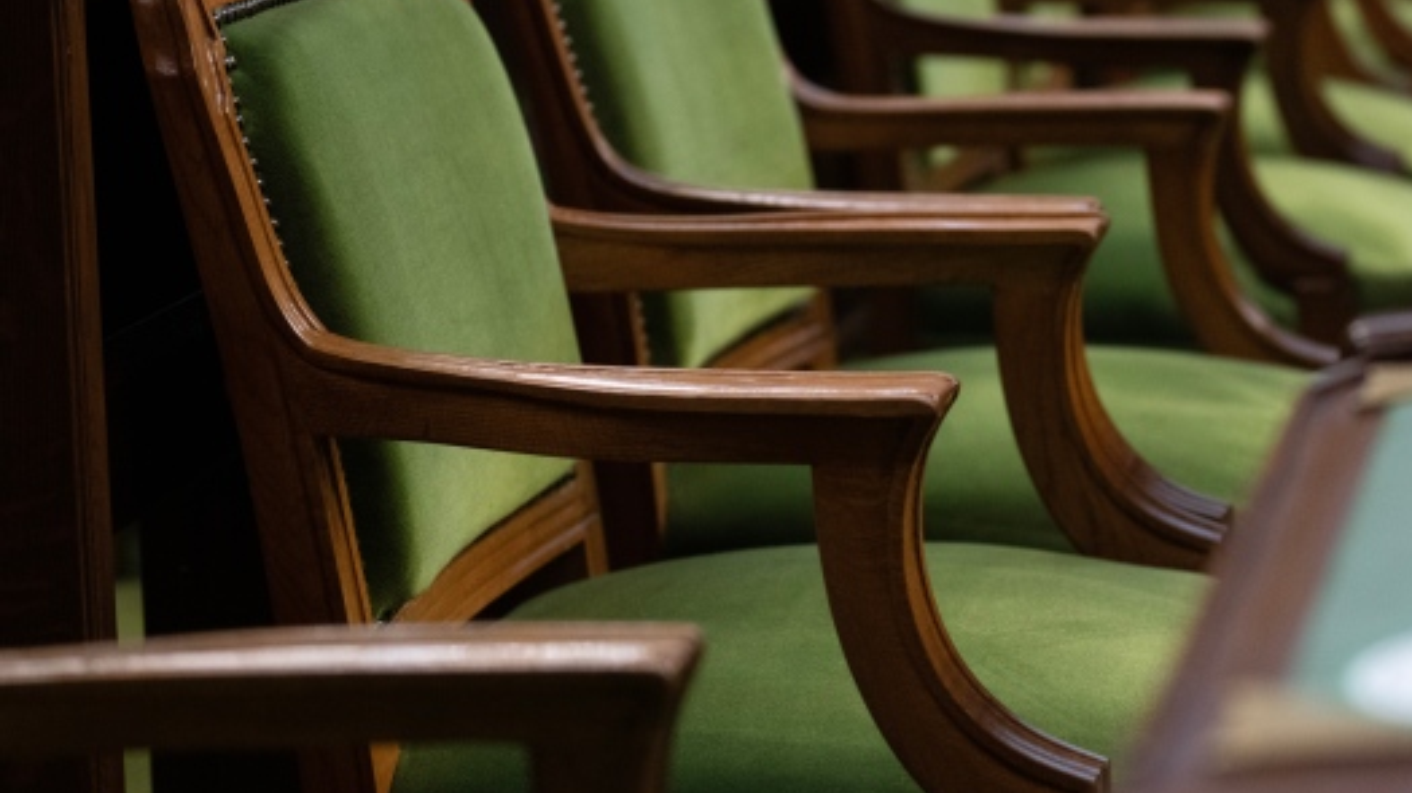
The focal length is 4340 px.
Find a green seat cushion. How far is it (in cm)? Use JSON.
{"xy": [988, 461], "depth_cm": 296.3}
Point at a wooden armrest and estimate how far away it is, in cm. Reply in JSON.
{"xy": [848, 517], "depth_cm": 242.8}
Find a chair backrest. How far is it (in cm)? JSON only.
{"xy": [356, 227], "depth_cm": 254.6}
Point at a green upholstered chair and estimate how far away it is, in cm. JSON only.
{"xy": [751, 127], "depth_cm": 319.0}
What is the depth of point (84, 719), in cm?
209.3
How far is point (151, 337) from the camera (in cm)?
266.3
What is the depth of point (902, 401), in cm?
239.4
